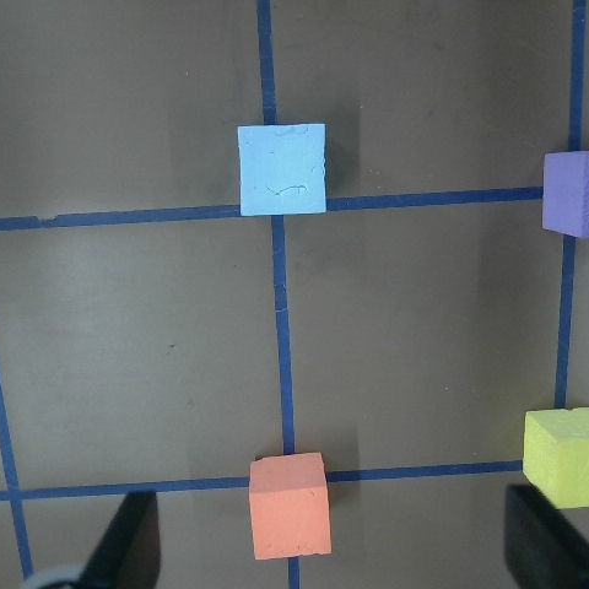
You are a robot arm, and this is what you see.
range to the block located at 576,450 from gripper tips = 13.9 inches.
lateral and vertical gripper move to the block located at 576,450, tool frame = Right 8.3 inches; down 3.6 inches.
